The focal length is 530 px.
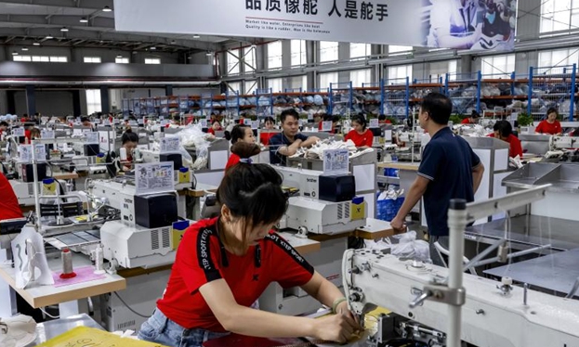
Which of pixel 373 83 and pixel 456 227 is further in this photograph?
pixel 373 83

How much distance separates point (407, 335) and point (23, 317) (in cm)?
133

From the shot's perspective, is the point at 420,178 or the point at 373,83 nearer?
the point at 420,178

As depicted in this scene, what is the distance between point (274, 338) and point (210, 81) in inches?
918

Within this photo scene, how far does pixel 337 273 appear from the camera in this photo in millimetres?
3890

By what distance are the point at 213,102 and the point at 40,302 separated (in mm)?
16730

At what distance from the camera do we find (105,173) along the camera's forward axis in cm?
647

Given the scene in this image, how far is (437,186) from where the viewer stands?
314 cm

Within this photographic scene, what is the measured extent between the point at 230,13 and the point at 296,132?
133cm

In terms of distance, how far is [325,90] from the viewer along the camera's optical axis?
57.8 ft

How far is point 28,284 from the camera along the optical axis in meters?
2.57

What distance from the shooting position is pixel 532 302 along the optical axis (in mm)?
1366

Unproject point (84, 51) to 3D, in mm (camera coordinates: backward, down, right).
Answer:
(-24449, -5802, -9747)

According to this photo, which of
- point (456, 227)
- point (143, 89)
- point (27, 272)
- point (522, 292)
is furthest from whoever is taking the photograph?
point (143, 89)

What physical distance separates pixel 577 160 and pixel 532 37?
8809mm

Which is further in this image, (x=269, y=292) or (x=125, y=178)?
(x=125, y=178)

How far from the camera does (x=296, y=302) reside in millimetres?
3451

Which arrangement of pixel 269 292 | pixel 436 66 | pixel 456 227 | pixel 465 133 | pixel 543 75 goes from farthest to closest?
pixel 436 66, pixel 543 75, pixel 465 133, pixel 269 292, pixel 456 227

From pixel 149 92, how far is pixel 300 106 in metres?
12.9

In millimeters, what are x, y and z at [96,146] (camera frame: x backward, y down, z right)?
(-8155, -432, -3048)

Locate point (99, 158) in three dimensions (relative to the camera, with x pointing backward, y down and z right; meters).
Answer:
(-7.58, -0.22, -2.78)

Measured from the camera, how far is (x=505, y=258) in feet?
3.79

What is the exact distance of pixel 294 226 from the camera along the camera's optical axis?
371 cm
